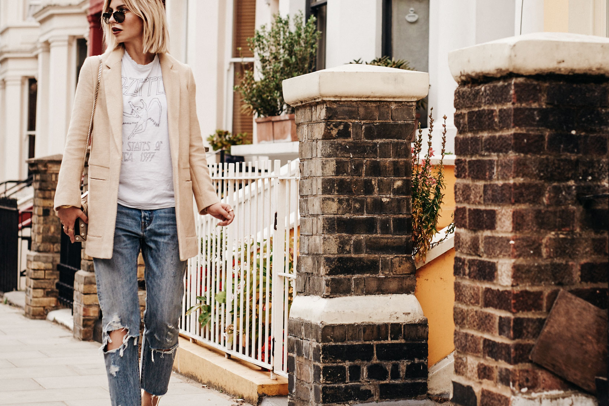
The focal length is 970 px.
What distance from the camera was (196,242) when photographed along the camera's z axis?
4530 mm

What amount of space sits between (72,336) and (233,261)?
3.57 meters

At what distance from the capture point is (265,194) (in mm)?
6136

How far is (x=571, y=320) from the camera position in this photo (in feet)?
11.4

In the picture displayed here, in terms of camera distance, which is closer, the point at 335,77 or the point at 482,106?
the point at 482,106

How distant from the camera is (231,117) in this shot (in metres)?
13.7

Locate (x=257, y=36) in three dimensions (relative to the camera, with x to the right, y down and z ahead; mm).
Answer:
(-549, -1940, 11236)

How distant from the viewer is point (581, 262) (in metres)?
3.54

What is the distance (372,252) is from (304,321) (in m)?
0.50

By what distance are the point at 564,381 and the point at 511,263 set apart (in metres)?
0.48

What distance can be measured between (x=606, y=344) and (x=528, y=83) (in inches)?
38.8

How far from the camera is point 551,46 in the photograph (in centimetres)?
342

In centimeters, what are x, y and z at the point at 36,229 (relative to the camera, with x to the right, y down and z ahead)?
(-305, 30, 1087)

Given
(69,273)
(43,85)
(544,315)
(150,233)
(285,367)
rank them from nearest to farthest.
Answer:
(544,315) < (150,233) < (285,367) < (69,273) < (43,85)

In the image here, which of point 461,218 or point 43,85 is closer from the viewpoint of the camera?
point 461,218

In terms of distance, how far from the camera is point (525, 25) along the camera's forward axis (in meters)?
7.83

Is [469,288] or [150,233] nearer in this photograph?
[469,288]

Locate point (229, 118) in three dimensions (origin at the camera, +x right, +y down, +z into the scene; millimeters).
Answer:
(-1060, -1189, 13650)

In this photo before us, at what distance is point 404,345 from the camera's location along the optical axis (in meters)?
5.02

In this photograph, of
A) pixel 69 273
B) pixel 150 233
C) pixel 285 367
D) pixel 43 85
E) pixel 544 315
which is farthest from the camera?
pixel 43 85

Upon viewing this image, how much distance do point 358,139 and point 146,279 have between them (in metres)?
1.32

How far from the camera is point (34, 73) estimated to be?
80.7ft

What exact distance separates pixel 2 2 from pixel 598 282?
79.4ft
